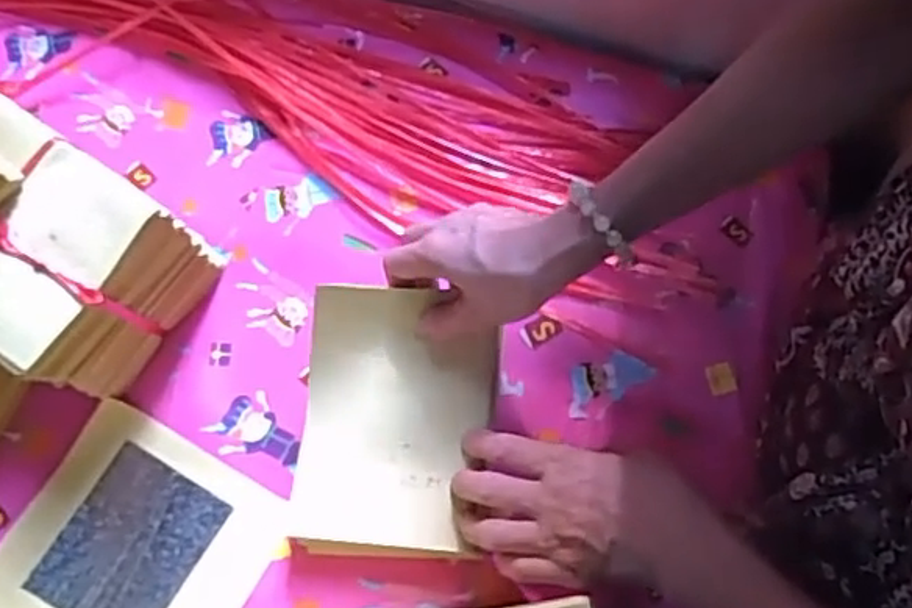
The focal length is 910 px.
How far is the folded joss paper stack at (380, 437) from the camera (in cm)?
56.1
